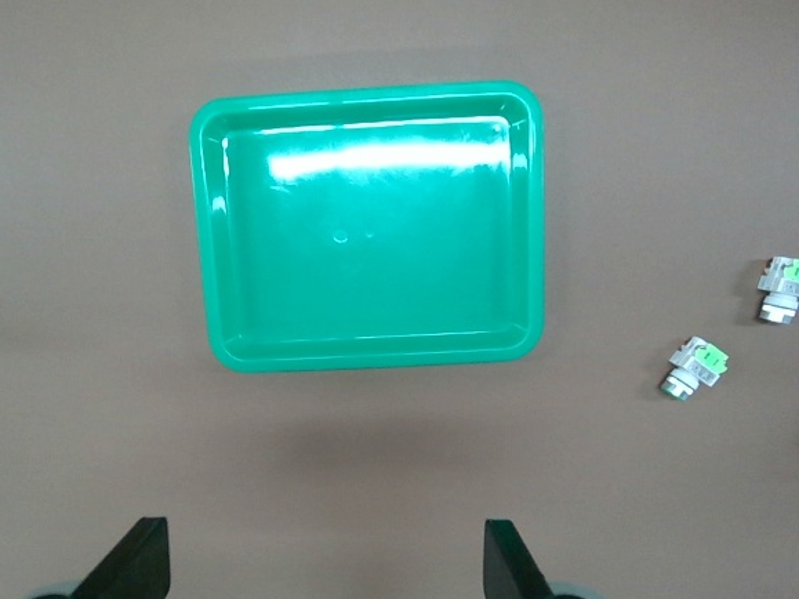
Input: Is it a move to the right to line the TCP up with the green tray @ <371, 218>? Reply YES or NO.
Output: YES
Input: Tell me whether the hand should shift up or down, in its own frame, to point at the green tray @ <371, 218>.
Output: up
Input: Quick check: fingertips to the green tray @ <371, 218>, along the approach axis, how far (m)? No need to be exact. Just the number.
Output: 0.39
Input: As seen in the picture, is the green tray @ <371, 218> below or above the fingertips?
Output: above
